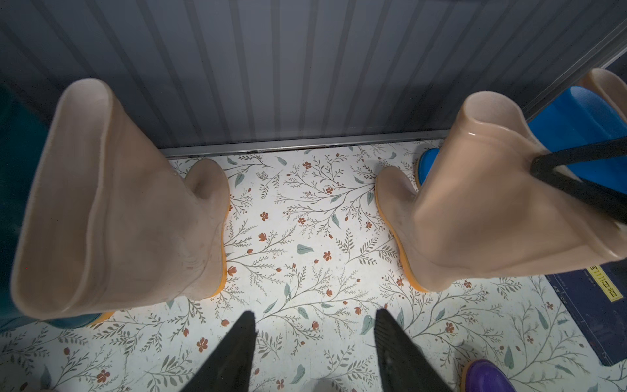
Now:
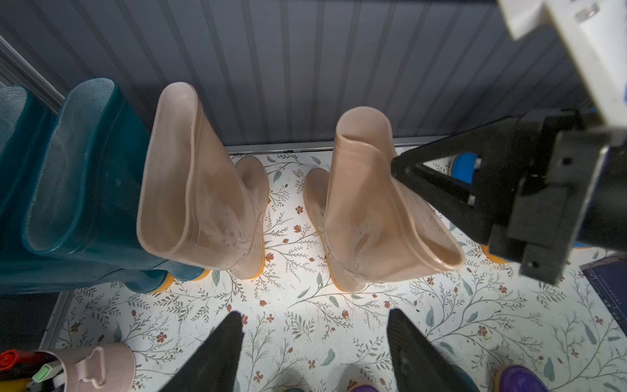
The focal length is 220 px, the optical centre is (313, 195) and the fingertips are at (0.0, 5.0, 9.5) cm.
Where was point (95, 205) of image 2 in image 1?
out of view
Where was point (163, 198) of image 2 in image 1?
[62, 232]
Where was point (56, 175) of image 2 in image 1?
out of view
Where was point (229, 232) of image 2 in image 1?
[170, 253]
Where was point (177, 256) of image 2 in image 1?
[79, 311]
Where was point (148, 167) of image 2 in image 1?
[36, 194]
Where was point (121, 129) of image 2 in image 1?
[9, 140]
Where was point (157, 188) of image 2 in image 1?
[52, 220]
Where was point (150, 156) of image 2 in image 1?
[40, 178]
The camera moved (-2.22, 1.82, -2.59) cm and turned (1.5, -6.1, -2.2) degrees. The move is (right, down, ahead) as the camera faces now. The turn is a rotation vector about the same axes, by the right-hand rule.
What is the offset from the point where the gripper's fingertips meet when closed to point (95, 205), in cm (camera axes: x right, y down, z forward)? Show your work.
Same point in image 1: out of view, so can't triangulate
Depth by eye: about 17.6 cm
Right of the camera = (x - centre x) * depth / focal length = (95 - 313) * 17.6 / 220 = -17.4 cm
Down from the camera = (y - centre y) * depth / focal length = (205 - 195) * 17.6 / 220 = 0.8 cm
Offset = (right, down, depth) - fingertips = (-17.4, 0.8, 17.6) - (0.0, 5.0, 9.5) = (-17.4, -4.2, 8.1) cm
Would closing now pinch that exact spot? no
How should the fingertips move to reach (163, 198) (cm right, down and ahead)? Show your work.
Same point in image 1: (62, 232)
Lens distortion: small
With the camera's turn undone = (62, 232) rotated by (-1.5, 6.1, 2.2) degrees = (108, 225)
Shift in x = 108 - 163 = -55 px
Pixels from centre = 108 - 313 = -205 px
Depth = (focal length * move right - pixels from centre * move ahead) / shift = (220 * (-2.22) - (-205) * (-2.59)) / (-55) = (-488.4 - 530.95) / (-55) = -1019.35 / (-55) = 18.5 cm
Right of the camera = (x - centre x) * depth / focal length = (163 - 313) * 18.5 / 220 = -12.6 cm
Down from the camera = (y - centre y) * depth / focal length = (198 - 195) * 18.5 / 220 = 0.3 cm
Offset = (right, down, depth) - fingertips = (-12.6, 0.3, 18.5) - (0.0, 5.0, 9.5) = (-12.6, -4.7, 9.0) cm
Would closing now pinch that exact spot? no
